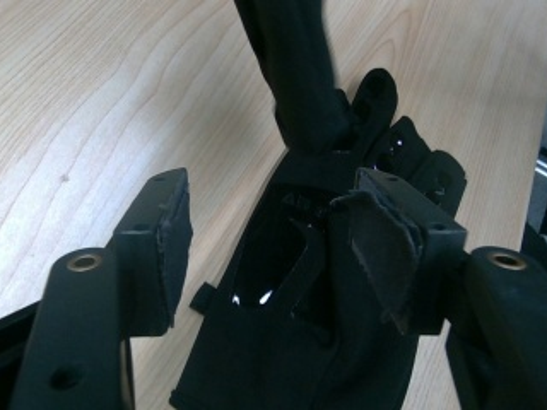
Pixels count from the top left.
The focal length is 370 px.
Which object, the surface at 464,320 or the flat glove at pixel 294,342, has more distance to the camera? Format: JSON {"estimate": "flat glove at pixel 294,342"}
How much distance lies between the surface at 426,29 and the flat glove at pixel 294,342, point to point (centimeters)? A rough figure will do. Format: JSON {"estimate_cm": 25}
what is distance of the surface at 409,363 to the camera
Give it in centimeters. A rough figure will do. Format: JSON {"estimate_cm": 17}
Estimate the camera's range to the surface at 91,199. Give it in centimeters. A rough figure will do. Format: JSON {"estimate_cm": 18}
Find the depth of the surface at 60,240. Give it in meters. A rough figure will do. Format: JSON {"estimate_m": 0.17}
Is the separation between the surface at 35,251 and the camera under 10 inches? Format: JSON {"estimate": true}
